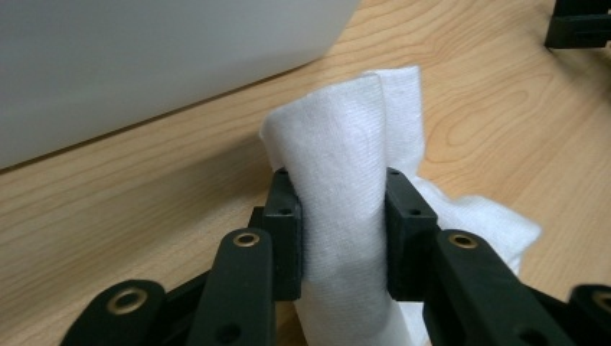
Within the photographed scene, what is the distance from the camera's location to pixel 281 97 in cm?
18.2

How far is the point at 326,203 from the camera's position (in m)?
0.08

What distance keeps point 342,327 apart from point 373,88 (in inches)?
2.59

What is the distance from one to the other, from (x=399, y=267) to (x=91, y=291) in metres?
0.11

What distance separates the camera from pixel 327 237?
82 mm

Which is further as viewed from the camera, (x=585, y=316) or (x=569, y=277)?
(x=569, y=277)

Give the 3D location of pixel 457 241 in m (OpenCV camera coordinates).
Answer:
(0.035, 0.016, 0.072)

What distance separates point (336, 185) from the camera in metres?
0.08

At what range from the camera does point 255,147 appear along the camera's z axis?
16.7 centimetres

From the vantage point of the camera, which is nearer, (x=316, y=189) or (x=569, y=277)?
(x=316, y=189)

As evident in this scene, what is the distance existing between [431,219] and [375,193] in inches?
0.60

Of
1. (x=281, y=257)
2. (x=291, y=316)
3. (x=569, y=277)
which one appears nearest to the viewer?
(x=281, y=257)

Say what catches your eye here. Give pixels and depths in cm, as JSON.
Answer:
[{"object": "cloth", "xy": [339, 144], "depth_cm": 7.8}]

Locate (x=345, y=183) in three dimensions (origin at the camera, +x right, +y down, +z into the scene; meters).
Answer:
(0.010, 0.003, 0.079)

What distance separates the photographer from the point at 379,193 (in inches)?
3.29

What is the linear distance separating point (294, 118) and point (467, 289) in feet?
0.18

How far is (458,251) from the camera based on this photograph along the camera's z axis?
66mm

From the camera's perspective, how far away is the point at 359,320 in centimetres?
8.6
